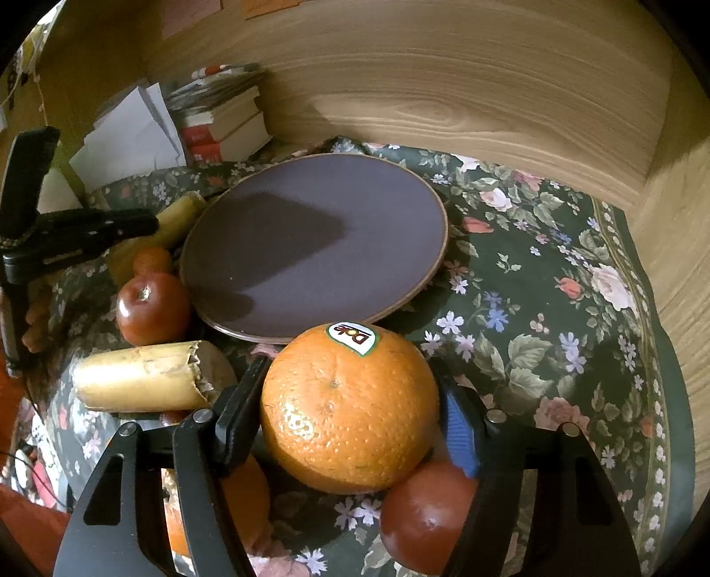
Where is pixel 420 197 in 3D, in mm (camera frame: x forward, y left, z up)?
(193, -55, 73)

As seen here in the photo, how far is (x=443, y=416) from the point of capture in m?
0.09

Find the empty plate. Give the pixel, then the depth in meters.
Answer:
(311, 249), 0.189 meters

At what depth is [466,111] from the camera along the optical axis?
229mm

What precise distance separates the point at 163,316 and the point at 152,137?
11.71 inches

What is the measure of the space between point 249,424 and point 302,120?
1.204 ft

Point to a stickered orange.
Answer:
(349, 411)

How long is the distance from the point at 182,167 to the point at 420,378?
33.7 cm

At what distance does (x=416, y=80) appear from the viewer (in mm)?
224

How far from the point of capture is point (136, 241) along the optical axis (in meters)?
0.17

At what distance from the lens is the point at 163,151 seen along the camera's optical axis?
0.880 feet

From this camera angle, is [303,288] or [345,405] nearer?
[345,405]

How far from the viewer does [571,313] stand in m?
0.14

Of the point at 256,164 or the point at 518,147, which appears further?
the point at 256,164

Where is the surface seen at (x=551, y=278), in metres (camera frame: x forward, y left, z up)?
(0.157, -0.146, 0.012)

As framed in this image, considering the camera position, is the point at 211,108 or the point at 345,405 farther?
the point at 211,108

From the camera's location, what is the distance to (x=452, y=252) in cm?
17.7

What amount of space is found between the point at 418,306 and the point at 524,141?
24.5 centimetres

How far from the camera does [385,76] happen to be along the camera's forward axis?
232 mm
